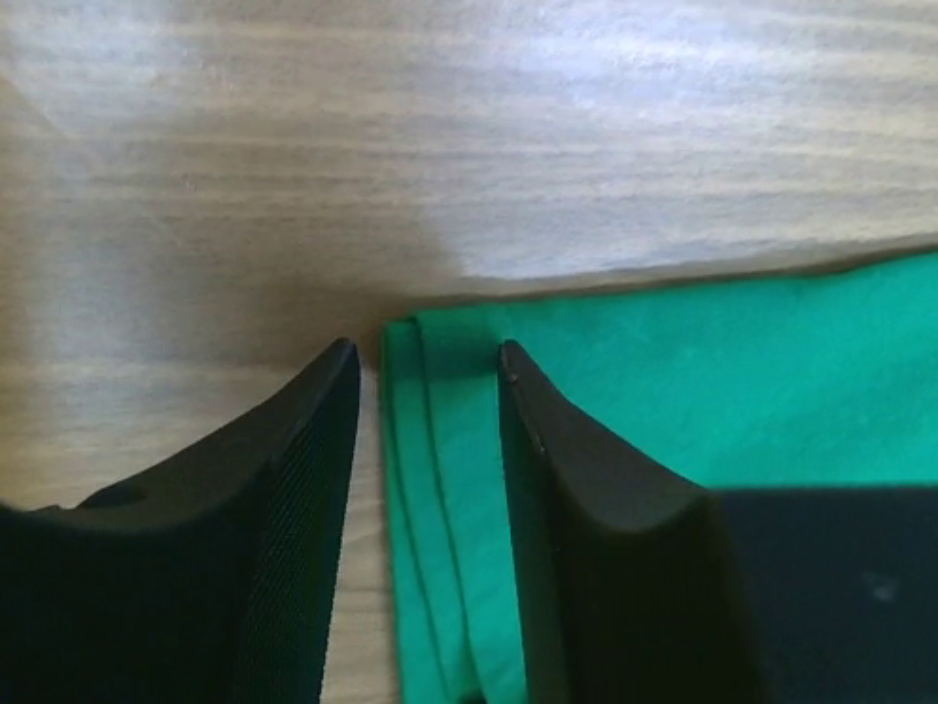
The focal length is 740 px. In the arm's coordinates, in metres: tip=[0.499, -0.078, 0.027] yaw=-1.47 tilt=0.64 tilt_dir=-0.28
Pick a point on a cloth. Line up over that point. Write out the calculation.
Cloth: at (901, 371)
Where the gripper would land: (415, 326)
Error right in the image ≈ 0.131 m
Error up in the image ≈ -0.026 m
Image right, in the arm's axes = (cos(yaw), sin(yaw)) = (cos(-1.47), sin(-1.47)) = (0.101, -0.995)
Image up, in the arm's axes = (-sin(yaw), cos(yaw)) = (0.995, 0.101)
Move = error right · image right + error up · image up = 0.131 · (0.101, -0.995) + (-0.026) · (0.995, 0.101) = (-0.013, -0.133) m
New position = tip + move = (0.499, -0.078) + (-0.013, -0.133) = (0.486, -0.211) m
Length of the move = √((-0.013)² + (-0.133)²) = 0.134 m
Lined up to begin with (within 0.02 m)? 0.134 ≥ 0.02, so no
